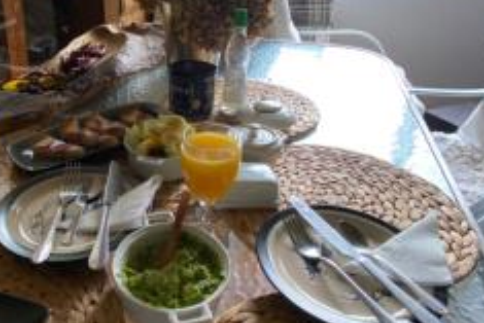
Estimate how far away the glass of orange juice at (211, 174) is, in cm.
67.1
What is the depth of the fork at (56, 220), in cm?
70.3
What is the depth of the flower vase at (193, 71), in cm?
100.0
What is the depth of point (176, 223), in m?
0.591
